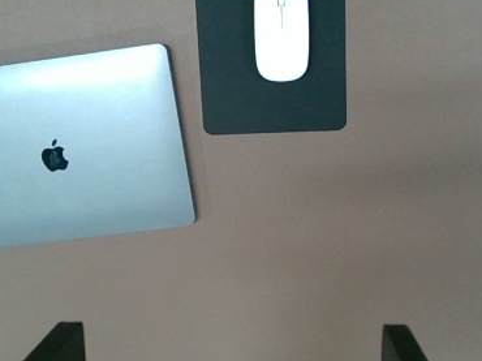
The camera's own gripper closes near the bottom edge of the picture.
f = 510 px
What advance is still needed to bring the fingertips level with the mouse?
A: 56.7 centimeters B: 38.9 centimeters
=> B: 38.9 centimeters
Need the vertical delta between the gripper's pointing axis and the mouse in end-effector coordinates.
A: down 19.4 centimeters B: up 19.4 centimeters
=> B: up 19.4 centimeters
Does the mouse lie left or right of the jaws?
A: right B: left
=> A: right
